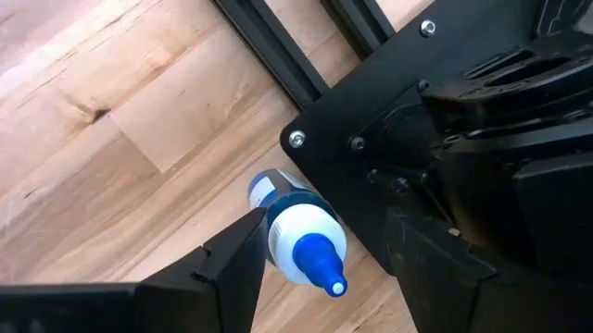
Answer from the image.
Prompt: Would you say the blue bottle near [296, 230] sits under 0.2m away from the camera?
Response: Yes

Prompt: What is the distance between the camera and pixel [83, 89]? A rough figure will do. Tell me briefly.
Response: Its depth is about 0.17m.

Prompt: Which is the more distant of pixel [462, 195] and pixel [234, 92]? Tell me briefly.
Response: I think pixel [234, 92].

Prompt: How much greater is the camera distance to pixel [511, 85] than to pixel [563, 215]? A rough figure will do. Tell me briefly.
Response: Pixel [511, 85] is 0.02m farther back.

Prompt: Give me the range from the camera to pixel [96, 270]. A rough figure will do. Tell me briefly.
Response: Somewhere near 0.18m.

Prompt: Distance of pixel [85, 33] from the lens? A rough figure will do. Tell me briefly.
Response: Around 0.17m.

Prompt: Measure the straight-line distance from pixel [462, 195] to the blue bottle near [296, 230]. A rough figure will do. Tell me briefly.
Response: I get 0.06m.

